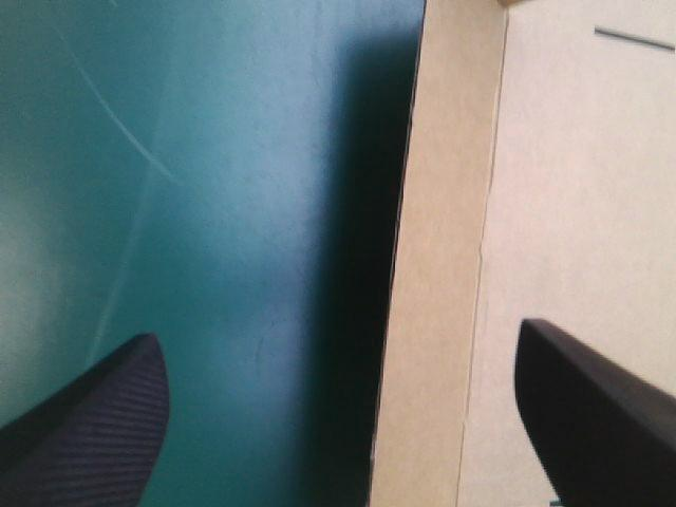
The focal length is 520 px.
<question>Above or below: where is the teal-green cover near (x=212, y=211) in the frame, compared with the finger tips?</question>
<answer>above</answer>
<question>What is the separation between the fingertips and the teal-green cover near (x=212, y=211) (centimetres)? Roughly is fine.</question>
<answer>16 cm</answer>
